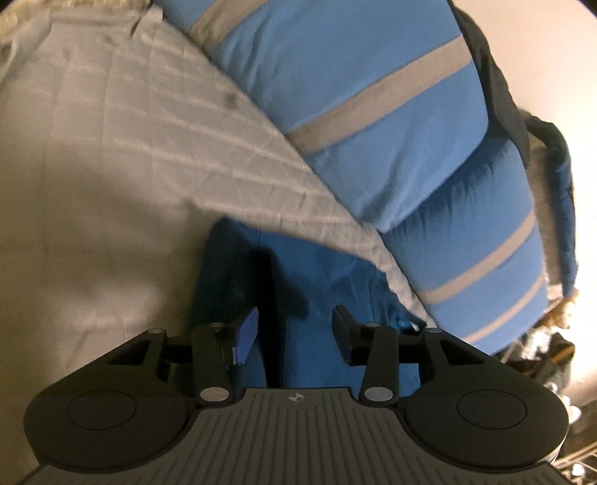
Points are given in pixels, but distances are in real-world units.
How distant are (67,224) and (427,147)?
1.298ft

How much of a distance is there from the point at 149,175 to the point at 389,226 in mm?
347

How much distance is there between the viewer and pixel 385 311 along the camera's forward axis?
0.327 metres

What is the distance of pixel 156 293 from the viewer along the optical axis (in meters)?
0.152

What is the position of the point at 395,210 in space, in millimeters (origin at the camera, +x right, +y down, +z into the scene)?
(147, -57, 388)

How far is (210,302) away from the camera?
164 millimetres

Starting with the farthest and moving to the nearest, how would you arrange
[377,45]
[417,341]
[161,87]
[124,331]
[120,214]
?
[377,45]
[161,87]
[120,214]
[124,331]
[417,341]

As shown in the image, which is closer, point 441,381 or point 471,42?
point 441,381

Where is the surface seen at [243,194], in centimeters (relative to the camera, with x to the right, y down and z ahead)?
(-4.9, -5.1, 25.2)

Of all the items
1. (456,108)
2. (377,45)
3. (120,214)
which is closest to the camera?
(120,214)

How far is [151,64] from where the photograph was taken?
0.208 m

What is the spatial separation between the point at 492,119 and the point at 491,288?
334mm

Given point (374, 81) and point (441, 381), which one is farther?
point (374, 81)

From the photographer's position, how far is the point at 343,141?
0.326 meters

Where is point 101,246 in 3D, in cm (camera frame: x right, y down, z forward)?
(-11.4, -0.2, 13.3)

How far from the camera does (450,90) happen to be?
28.6 cm

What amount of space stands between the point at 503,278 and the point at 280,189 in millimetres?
493

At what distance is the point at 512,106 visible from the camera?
1.146ft

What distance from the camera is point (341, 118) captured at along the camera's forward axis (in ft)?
0.997

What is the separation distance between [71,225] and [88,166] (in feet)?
0.150

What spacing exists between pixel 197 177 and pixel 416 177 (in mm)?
291

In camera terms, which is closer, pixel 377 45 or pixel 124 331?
pixel 124 331

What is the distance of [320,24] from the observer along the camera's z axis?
0.227m
